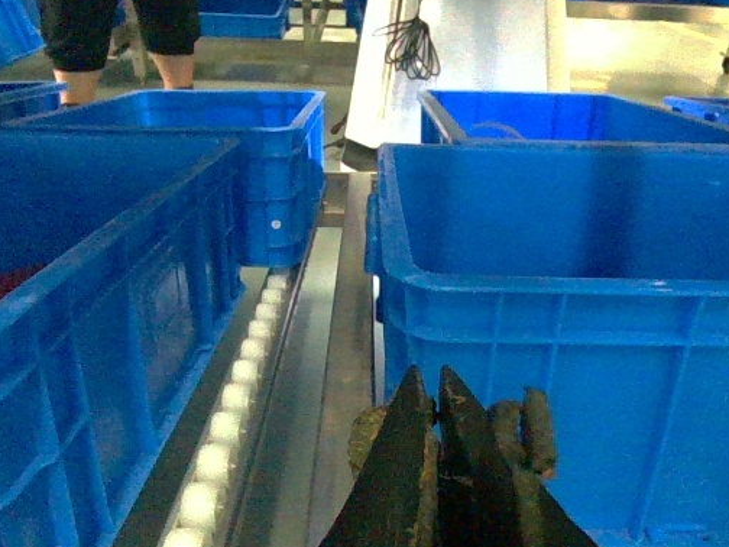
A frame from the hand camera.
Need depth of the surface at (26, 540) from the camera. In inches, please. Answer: roughly 10.3 in
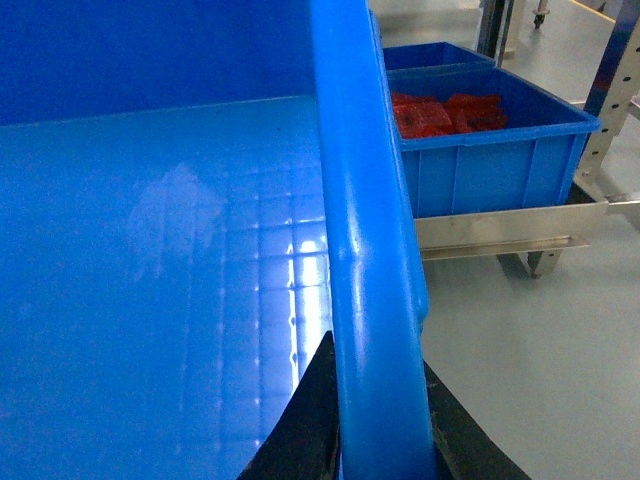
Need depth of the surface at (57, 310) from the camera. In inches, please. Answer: roughly 9.8 in
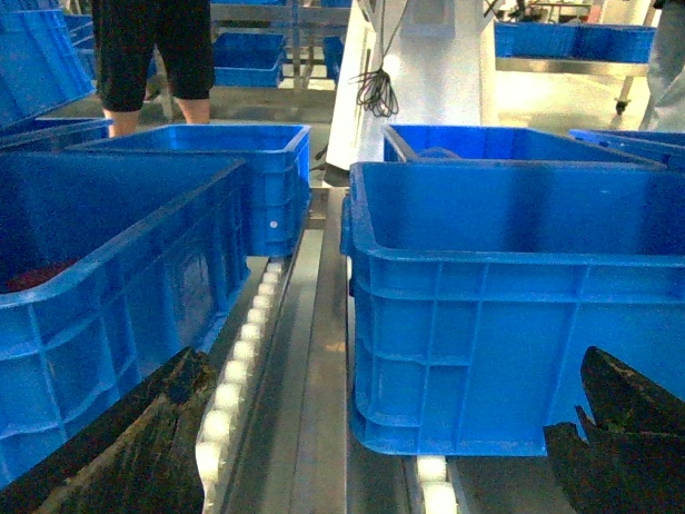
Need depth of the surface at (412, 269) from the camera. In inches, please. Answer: roughly 10.6 in
